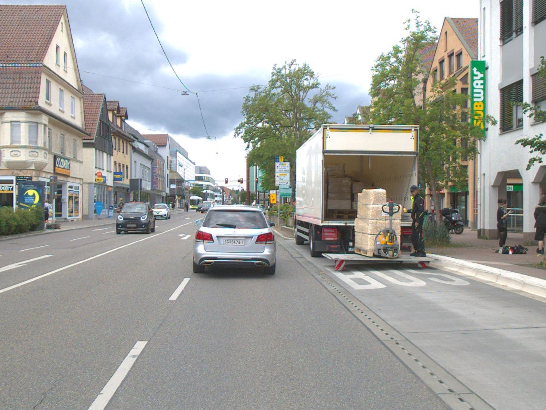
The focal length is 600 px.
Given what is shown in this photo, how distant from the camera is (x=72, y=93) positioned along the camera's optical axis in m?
47.3

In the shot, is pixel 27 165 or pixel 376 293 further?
pixel 27 165

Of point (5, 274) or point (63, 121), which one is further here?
point (63, 121)

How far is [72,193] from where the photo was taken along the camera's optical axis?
1860 inches

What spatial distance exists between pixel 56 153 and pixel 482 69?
97.9 feet

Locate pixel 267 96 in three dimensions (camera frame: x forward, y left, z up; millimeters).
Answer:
(66816, 622, 11411)

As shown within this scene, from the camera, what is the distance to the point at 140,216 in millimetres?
30349

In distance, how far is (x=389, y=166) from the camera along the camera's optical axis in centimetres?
1924

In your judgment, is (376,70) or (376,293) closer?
(376,293)

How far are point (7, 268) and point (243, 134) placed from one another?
179 feet

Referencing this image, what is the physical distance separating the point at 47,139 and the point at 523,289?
35239 millimetres

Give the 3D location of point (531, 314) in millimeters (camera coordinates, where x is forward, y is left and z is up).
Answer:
(8390, -3535, -1420)

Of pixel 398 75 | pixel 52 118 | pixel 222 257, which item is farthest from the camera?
pixel 52 118

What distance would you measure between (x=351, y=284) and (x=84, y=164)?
46.8 m

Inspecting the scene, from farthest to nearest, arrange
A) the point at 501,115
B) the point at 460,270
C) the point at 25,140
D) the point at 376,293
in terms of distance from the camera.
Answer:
1. the point at 25,140
2. the point at 501,115
3. the point at 460,270
4. the point at 376,293

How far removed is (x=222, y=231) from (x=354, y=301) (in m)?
3.42

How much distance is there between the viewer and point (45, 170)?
132 ft

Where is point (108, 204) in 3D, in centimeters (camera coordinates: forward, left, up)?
(6129, 1687, 6)

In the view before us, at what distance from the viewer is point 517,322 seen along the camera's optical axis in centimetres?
789

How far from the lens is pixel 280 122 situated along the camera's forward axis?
7299 cm

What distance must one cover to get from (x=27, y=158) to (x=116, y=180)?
84.7 ft

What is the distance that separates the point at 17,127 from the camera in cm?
3797

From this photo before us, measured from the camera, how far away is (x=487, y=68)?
25614 mm
